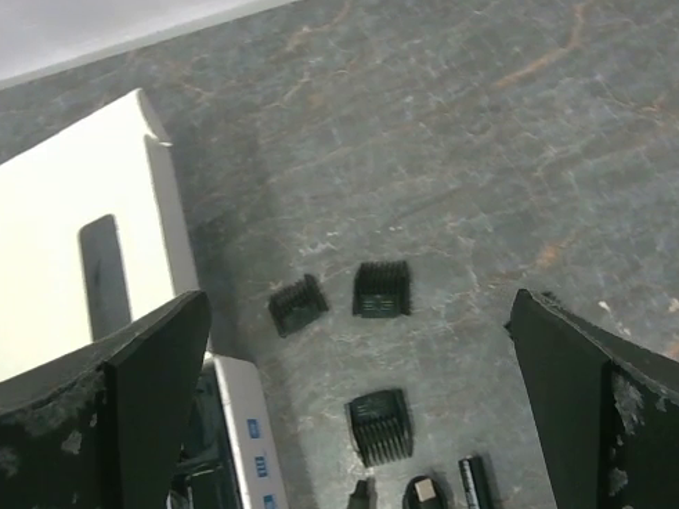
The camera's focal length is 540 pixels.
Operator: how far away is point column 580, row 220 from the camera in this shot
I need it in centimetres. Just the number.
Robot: 42.4
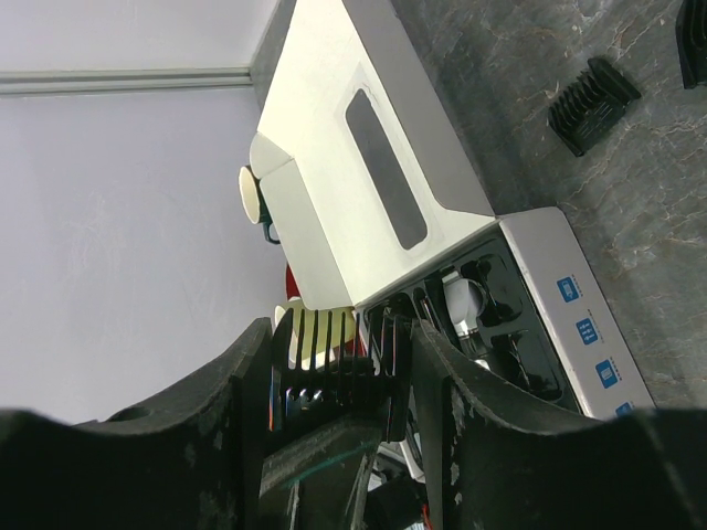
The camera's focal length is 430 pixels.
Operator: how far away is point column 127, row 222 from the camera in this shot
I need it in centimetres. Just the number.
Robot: 77.2
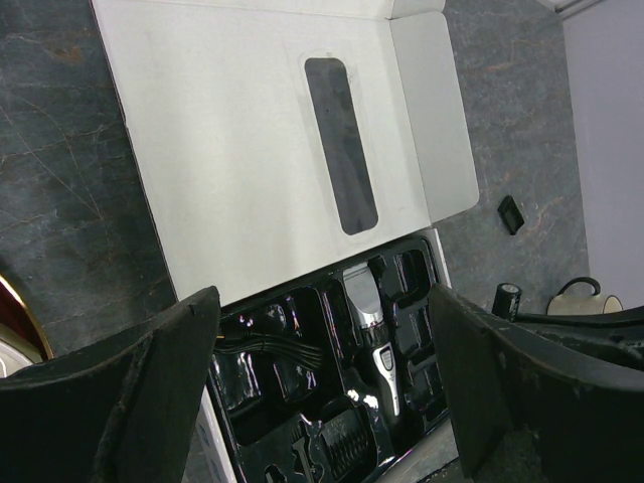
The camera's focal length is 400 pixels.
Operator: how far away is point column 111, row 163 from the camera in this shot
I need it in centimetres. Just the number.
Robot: 29.3
